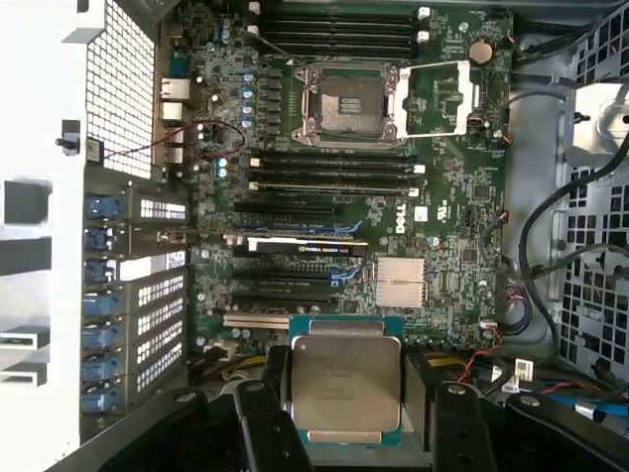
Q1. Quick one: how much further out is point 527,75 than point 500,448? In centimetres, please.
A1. 26.6 centimeters

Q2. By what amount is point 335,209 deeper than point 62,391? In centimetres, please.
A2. 14.4 centimeters

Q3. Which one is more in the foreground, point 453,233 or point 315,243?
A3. point 315,243

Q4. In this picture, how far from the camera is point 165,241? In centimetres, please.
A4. 30.4 centimeters

